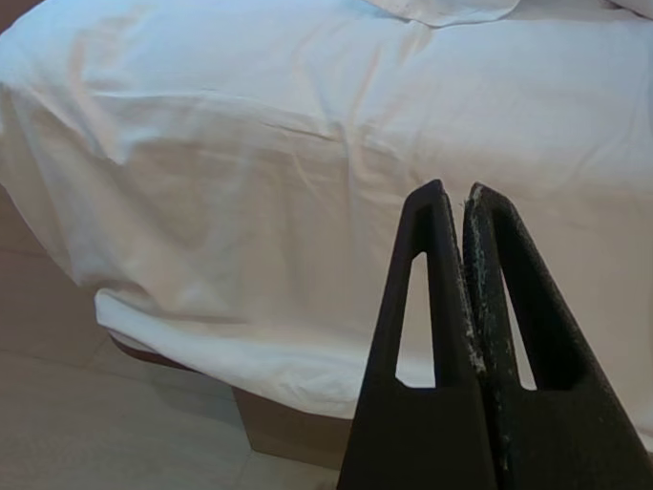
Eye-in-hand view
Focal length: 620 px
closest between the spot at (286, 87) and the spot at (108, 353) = the spot at (286, 87)
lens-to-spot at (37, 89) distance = 517 mm
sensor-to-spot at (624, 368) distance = 427 mm
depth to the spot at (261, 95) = 449 mm
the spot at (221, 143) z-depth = 467 mm
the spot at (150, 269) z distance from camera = 560 mm
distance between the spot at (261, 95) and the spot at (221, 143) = 48 mm
